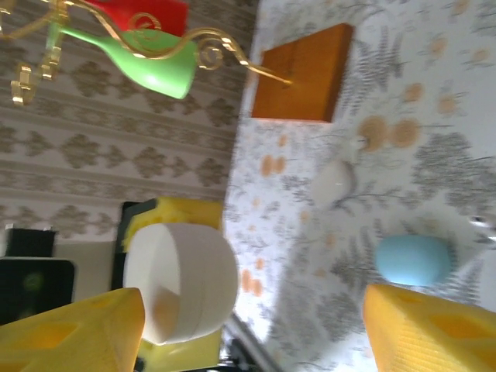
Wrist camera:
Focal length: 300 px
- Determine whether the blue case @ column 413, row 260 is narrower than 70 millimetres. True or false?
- True.
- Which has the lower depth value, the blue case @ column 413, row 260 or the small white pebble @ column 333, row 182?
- The blue case.
